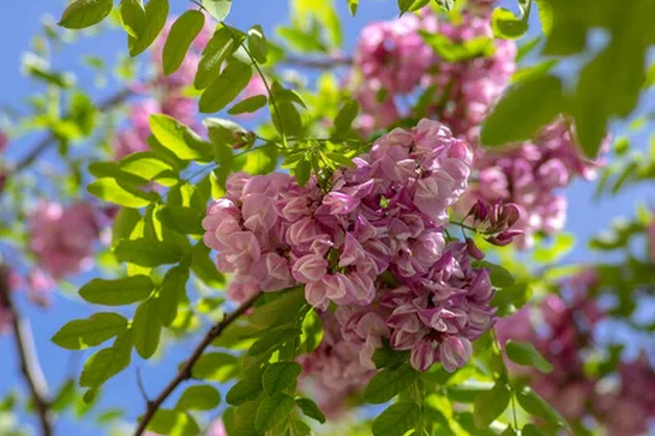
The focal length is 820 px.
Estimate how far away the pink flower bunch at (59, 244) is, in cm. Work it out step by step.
Endpoints: (58, 203), (58, 279)
Real span: about 28.4 cm
Span in pixels = 279 - 203 = 76 px
Distance from the camera = focal length * real span / span in pixels = 820 * 28.4 / 76 = 306.4 cm
